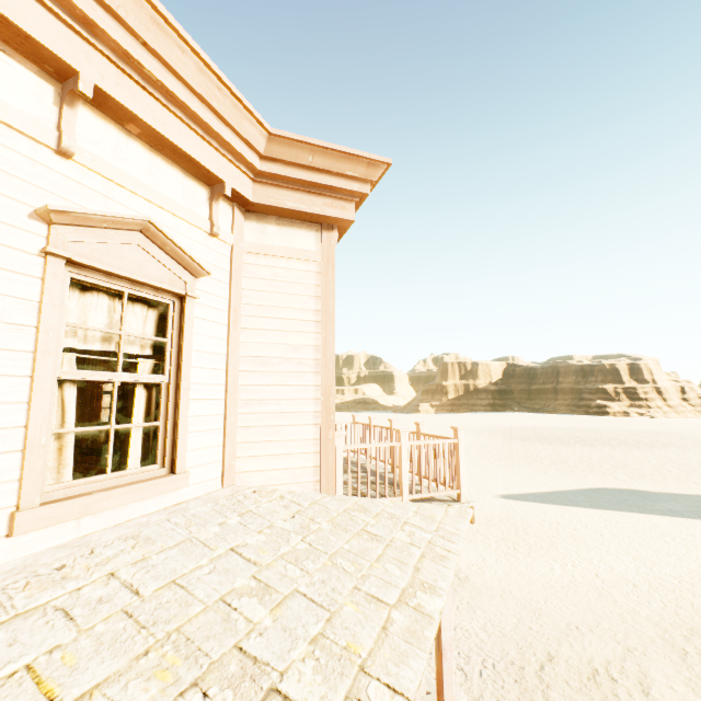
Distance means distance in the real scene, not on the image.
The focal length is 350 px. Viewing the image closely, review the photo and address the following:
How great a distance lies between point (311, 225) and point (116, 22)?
2472mm

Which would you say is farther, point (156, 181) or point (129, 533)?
point (156, 181)

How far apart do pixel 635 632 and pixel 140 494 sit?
1008 cm

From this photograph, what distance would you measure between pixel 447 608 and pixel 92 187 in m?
6.00

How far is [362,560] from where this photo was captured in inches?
119

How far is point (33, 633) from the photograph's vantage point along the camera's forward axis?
1.73 meters

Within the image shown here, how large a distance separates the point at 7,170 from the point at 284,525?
3.37m

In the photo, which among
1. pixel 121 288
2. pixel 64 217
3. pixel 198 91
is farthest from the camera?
pixel 198 91

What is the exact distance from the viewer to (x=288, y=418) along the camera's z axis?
13.7 ft

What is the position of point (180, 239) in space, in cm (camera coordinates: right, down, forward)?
(-167, -109, 343)

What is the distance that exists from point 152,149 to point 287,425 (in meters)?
3.08

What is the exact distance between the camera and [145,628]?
1898 millimetres

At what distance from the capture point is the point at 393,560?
3129 mm

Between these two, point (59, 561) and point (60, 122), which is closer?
point (59, 561)

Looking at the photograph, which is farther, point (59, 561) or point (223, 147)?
point (223, 147)

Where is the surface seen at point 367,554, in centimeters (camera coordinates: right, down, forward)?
(15, 182, 312)

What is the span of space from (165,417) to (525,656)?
802cm

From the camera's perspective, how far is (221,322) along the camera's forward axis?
3.87 metres

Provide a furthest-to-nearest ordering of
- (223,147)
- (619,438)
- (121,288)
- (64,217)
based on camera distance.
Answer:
(619,438)
(223,147)
(121,288)
(64,217)

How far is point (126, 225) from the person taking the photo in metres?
2.86

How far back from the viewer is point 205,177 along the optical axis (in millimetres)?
3674

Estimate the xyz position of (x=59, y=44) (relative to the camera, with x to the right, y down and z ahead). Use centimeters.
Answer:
(-196, -207, 237)

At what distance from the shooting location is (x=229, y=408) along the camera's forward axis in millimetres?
3846
